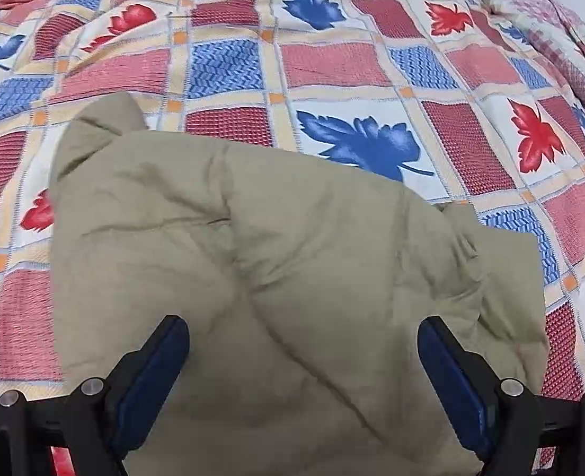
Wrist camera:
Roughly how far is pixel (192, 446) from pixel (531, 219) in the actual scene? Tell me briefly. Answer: About 396 mm, straight-line.
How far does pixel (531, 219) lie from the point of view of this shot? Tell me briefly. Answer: I'd say 313 mm.
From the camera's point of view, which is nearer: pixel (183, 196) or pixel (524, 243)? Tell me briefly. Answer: It looks like pixel (183, 196) is nearer.
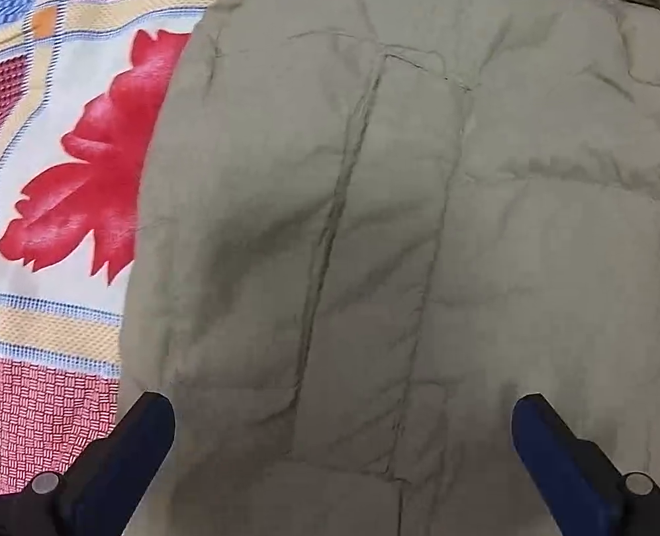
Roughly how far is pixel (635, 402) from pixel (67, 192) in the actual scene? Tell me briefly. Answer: About 254 mm, straight-line.
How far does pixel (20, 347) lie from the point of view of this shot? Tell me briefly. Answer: I'd say 158 mm.
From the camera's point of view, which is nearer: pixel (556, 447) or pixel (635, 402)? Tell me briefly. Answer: It looks like pixel (556, 447) is nearer.
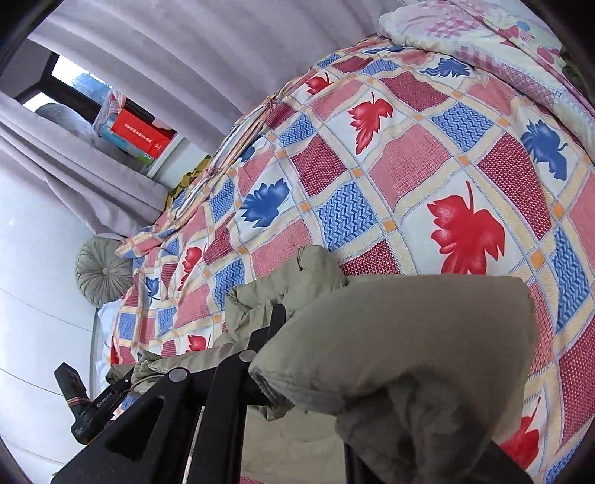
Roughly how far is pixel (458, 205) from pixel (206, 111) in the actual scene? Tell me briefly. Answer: About 814 mm, straight-line.
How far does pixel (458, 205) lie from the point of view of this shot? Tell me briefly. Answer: I'd say 242 mm.
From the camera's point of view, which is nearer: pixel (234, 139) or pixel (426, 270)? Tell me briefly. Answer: It looks like pixel (426, 270) is nearer.
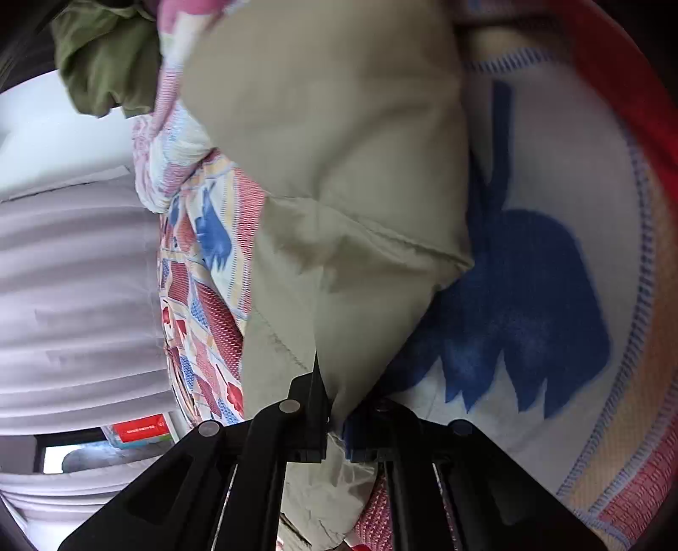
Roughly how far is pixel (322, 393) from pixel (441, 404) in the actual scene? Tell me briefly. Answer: About 53 mm, straight-line.
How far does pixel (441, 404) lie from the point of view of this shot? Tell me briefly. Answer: I'd say 97 mm.
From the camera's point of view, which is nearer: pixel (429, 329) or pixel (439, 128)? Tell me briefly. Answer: It looks like pixel (439, 128) is nearer.
